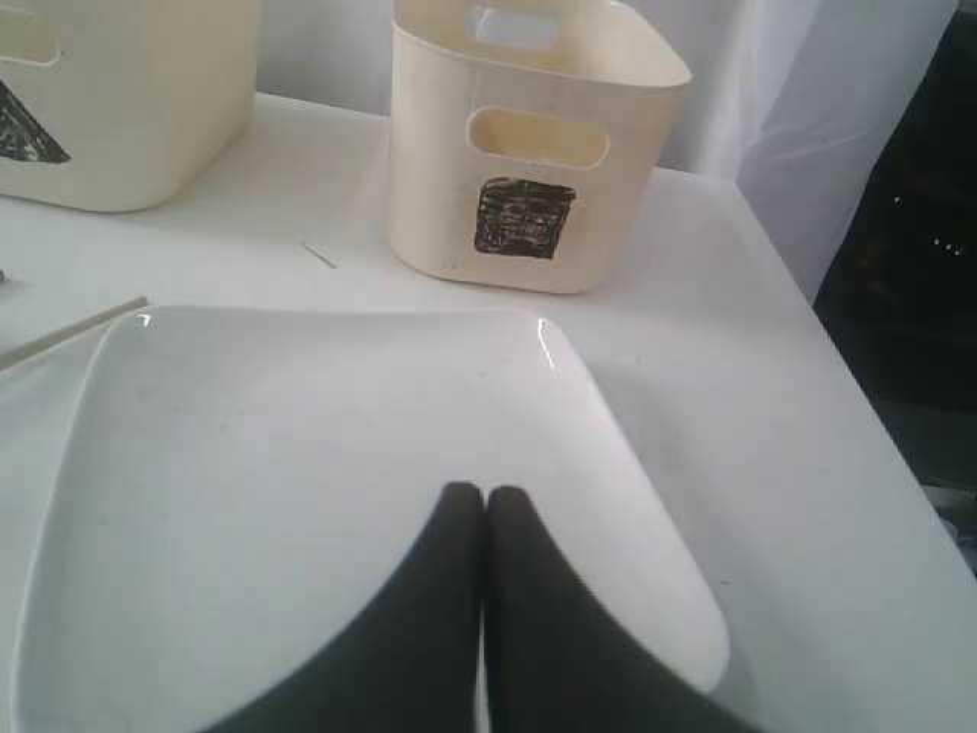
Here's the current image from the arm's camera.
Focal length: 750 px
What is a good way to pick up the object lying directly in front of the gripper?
Grip its rim and keep it level
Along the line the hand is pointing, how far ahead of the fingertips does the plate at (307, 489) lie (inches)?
Roughly 7.4 inches ahead of the tips.
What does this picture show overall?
A black gripper is held over a shallow white tray on a white table, with two cream bins standing behind it.
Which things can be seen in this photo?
A white tray, two cream bins with black patches, a thin stick and a black gripper are in view on a white surface.
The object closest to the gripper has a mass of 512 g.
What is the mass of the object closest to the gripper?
Its mass is 512 g.
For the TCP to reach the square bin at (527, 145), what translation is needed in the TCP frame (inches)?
About 1.3 inches to the right, 0.5 inches up and 17.0 inches forward.
